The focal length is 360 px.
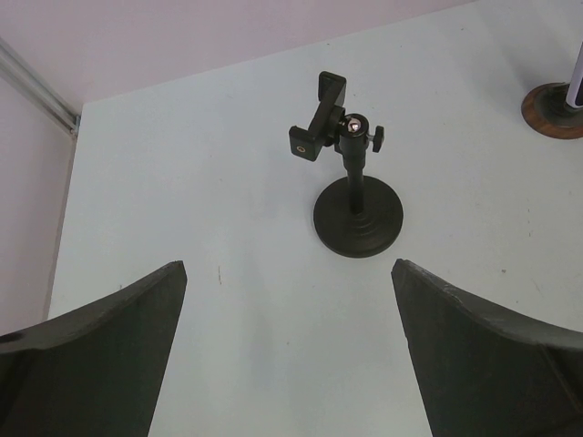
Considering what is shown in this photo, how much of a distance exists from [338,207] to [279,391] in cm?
22.4

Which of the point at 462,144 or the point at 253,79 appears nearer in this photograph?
the point at 462,144

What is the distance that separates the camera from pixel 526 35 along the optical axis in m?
0.540

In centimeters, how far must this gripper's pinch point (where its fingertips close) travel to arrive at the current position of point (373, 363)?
28.2

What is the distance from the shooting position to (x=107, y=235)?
0.512m

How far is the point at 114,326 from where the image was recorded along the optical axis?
90 mm

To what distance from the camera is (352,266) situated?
431 mm

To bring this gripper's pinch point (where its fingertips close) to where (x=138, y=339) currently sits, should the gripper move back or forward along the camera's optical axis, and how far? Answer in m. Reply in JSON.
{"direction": "back", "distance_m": 0.046}

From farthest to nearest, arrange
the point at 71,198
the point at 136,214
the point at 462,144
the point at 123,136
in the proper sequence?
the point at 123,136, the point at 71,198, the point at 136,214, the point at 462,144

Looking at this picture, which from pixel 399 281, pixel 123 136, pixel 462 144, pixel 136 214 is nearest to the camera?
pixel 399 281

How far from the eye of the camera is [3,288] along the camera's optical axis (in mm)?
476

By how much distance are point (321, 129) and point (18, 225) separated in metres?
0.492

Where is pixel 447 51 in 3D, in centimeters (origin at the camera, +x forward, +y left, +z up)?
(55.3, -24.0, 26.7)

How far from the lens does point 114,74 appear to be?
0.604m

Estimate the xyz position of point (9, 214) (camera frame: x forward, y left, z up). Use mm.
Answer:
(508, 411, 10)

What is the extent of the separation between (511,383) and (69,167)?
71.9cm

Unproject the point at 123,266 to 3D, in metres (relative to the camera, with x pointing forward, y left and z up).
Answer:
(0.485, 0.235, -0.061)

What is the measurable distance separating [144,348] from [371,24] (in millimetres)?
640

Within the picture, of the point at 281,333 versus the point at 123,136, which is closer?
the point at 281,333

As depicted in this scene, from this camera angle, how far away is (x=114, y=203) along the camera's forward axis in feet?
1.758

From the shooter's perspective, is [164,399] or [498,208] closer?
[164,399]

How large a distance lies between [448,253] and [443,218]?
0.045 meters

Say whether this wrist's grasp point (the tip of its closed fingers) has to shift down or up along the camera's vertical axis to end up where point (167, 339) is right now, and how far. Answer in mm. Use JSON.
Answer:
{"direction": "down", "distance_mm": 24}

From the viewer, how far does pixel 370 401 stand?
36.6 centimetres

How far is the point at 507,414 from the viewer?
72 millimetres

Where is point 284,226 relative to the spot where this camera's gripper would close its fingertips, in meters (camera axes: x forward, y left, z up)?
(0.320, 0.011, 0.011)

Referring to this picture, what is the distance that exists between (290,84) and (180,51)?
191 millimetres
